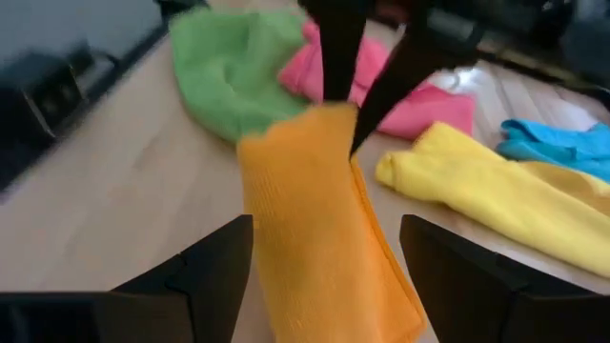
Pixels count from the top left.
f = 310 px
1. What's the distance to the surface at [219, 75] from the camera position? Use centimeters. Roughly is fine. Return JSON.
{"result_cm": 31}
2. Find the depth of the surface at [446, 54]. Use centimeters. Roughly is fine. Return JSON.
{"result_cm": 12}
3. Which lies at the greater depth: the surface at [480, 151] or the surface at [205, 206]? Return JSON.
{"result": "surface at [480, 151]"}
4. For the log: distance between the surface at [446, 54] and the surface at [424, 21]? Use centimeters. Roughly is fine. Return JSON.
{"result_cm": 2}
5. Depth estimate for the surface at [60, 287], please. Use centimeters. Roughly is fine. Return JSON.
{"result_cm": 18}
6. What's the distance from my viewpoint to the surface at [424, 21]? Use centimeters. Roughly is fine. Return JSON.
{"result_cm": 13}
